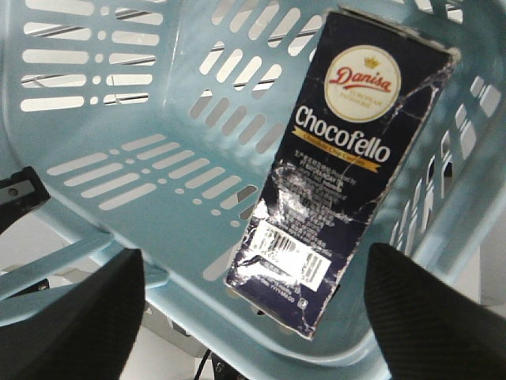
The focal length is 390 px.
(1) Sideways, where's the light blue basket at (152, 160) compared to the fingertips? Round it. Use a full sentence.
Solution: Relative to the jaws, the side-to-side position of the light blue basket at (152, 160) is 8 cm to the left.
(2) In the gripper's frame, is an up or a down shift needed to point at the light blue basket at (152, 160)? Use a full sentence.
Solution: In the gripper's own frame, the vertical direction toward the light blue basket at (152, 160) is down.
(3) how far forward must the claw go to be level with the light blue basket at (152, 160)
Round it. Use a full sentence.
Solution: Moving straight along its axis, the tool tip reaches the level of the light blue basket at (152, 160) after 20 cm.
